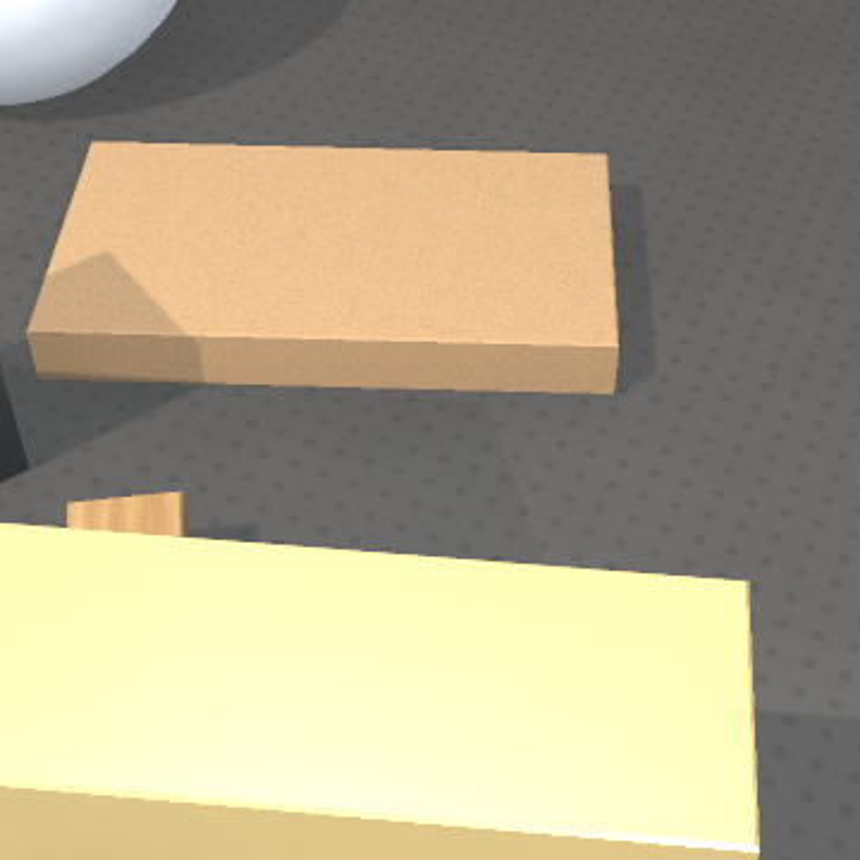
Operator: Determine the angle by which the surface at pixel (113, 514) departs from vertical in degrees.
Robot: 90 deg.
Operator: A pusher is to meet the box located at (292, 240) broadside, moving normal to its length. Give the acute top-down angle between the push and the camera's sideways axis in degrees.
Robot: 87 deg.
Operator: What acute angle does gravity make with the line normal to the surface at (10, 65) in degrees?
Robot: 62 deg.
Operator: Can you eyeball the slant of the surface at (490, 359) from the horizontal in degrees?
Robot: 90 deg.
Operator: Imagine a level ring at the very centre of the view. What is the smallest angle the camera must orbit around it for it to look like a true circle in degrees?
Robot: 45 deg.
